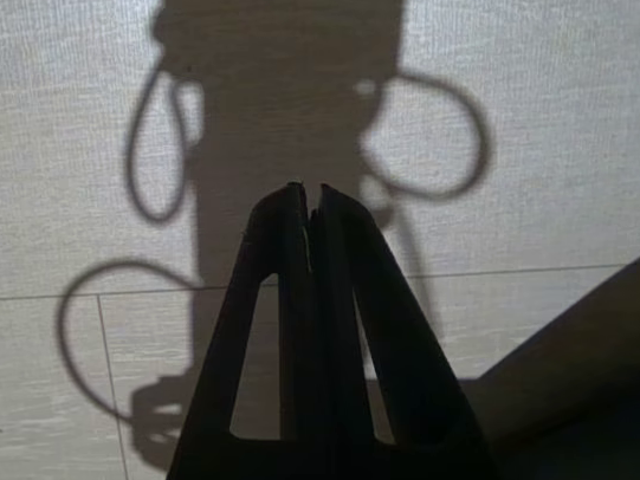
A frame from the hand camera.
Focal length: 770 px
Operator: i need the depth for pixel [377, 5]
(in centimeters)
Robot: 41.7 cm
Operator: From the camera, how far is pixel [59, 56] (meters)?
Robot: 0.411 m
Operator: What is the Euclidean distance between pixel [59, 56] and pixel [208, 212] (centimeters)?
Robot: 12.2 cm
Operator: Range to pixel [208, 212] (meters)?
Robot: 0.452 m
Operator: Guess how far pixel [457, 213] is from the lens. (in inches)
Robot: 18.3 in
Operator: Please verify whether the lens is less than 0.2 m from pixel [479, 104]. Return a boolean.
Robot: False
